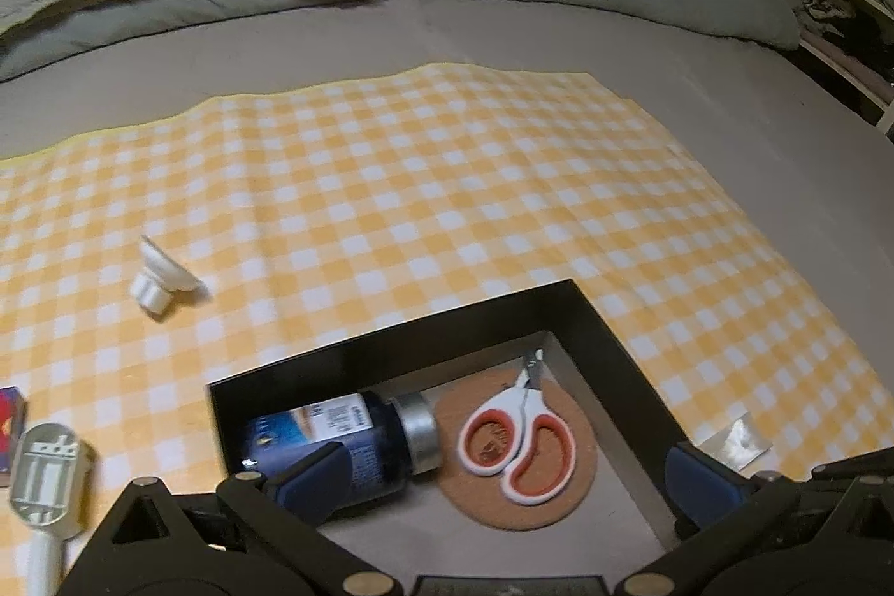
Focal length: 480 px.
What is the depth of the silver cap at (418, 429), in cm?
23.1
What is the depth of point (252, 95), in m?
0.41
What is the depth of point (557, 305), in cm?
27.6
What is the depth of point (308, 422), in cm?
19.6
